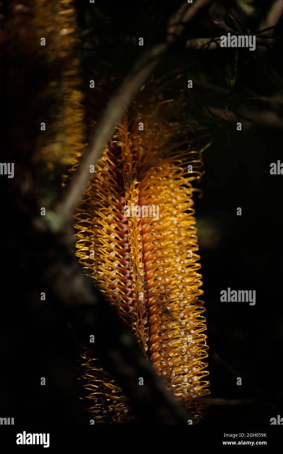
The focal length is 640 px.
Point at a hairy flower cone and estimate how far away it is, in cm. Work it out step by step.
Pixel: (145, 261)
Edges: (129, 420), (136, 114)
Size in the image = √((136 - 129)² + (420 - 114)²) = 306 px
Real size ≈ 16.0 cm
Depth = focal length · real size / size in the image = 640 · 16.0 / 306 = 33.5 cm
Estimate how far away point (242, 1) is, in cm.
36.8
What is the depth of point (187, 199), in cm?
34.8
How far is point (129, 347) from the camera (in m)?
0.24
